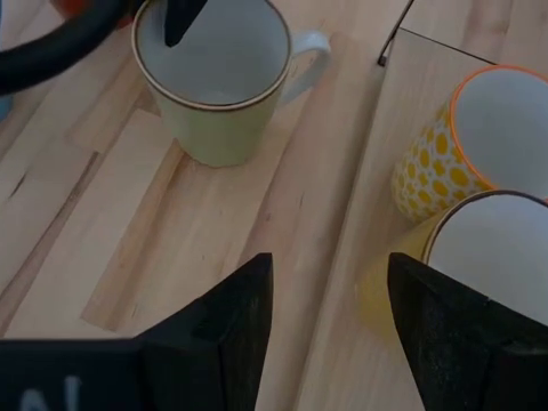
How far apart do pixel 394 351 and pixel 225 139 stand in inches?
7.66

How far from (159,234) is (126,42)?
186mm

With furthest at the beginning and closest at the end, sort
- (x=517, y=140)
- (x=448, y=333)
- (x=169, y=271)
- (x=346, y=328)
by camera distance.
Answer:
(x=169, y=271) > (x=346, y=328) > (x=517, y=140) > (x=448, y=333)

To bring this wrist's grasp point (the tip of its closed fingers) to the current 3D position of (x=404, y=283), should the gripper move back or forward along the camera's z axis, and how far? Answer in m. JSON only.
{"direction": "back", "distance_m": 0.019}

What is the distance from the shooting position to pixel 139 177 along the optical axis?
321 millimetres

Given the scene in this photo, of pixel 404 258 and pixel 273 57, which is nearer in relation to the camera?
pixel 404 258

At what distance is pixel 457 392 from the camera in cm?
6.7

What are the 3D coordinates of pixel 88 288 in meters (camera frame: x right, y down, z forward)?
(-0.142, 0.064, 0.293)

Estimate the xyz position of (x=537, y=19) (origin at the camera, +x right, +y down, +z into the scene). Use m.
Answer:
(0.318, -0.225, 0.421)

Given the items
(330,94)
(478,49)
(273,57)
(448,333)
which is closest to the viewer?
(448,333)

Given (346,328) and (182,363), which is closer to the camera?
(182,363)

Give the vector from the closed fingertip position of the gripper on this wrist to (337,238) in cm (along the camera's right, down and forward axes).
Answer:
(3.8, 0.9, 21.6)

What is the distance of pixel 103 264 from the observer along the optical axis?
11.79 inches

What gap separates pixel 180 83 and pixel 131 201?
0.356ft

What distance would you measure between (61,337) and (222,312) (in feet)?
0.885

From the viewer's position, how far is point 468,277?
0.162 meters

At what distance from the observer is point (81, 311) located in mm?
289

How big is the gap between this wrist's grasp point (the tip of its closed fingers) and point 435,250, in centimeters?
7.6

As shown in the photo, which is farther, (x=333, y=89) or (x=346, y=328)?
(x=333, y=89)

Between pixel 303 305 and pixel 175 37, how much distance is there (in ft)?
0.717

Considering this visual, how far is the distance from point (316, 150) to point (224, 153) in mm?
95

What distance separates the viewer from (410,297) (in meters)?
0.087

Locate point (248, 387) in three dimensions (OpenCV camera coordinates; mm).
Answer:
(-5, 39, 79)

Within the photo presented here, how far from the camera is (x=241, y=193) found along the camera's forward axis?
326mm

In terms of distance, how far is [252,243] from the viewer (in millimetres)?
316

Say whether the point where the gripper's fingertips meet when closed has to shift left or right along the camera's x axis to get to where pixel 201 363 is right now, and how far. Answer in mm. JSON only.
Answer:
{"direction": "left", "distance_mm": 28}

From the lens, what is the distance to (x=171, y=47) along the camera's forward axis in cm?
24.5
